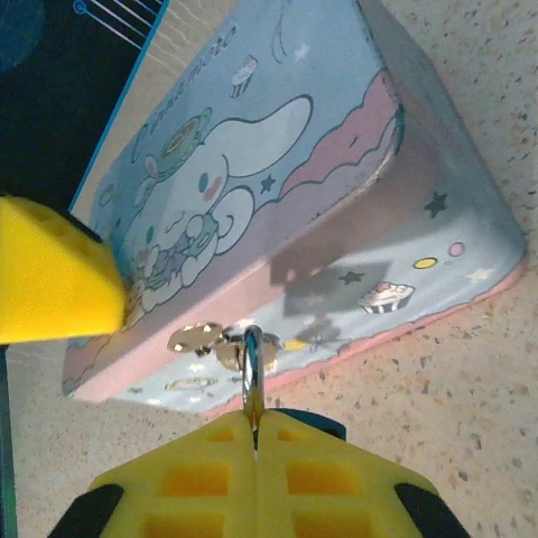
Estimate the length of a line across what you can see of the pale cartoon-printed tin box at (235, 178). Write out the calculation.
Physical size ~ 13.7 cm
Opposite edges: (188, 69), (317, 367)
Apparent size = sqrt((317 - 188)**2 + (367 - 69)**2) = 325 px
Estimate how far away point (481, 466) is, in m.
0.123
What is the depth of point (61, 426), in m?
0.377
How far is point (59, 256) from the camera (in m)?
0.152
